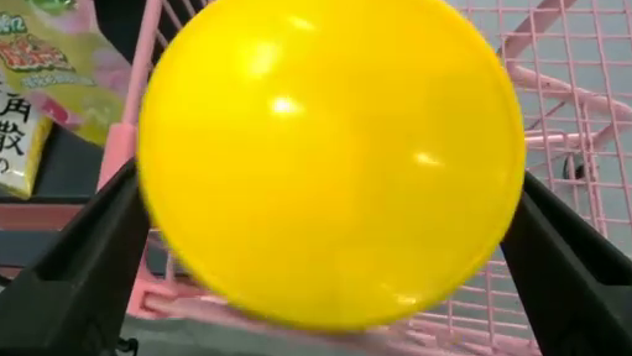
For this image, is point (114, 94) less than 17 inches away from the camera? Yep
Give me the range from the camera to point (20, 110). 16.1 inches
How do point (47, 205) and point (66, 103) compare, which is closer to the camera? Point (66, 103)
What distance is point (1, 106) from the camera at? 16.2 inches
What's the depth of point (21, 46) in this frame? 11.4 inches
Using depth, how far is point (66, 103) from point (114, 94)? 2.4 inches
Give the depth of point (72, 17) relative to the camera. 9.9 inches
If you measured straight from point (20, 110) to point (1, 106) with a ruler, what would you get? 0.9 inches
